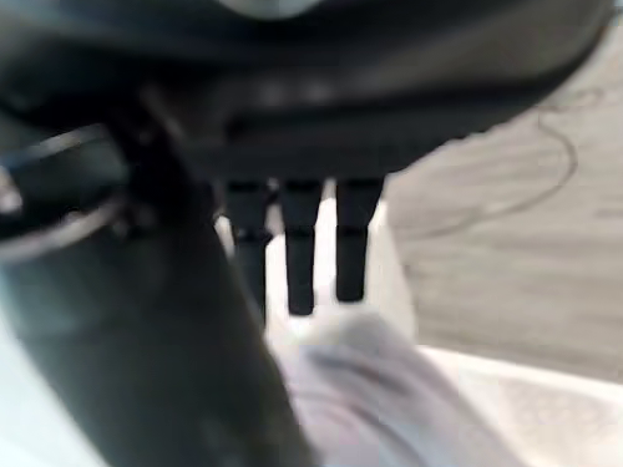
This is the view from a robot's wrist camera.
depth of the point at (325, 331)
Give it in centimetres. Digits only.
12.8
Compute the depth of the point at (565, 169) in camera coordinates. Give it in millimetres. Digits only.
940
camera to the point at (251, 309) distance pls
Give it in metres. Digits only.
0.062
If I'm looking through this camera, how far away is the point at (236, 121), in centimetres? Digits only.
6.5
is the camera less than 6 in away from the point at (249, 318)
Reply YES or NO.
YES
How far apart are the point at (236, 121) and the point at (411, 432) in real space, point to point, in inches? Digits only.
4.5
